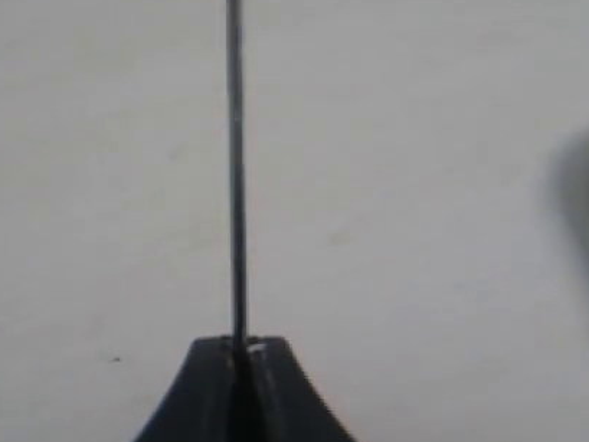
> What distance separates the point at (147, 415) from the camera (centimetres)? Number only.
22.9
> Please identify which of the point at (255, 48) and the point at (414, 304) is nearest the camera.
point at (414, 304)
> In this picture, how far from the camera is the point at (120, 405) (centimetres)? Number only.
23.0
